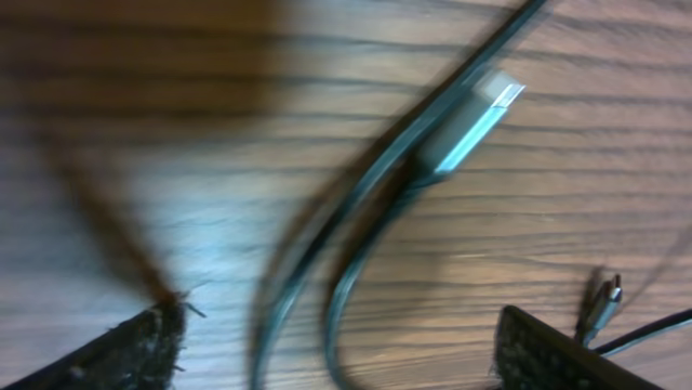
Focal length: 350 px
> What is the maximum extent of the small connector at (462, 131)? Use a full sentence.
Physically, the small connector at (462, 131) is about 0.034 meters in length.
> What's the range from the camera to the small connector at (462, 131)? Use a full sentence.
The z-distance from the camera to the small connector at (462, 131) is 0.088 meters.
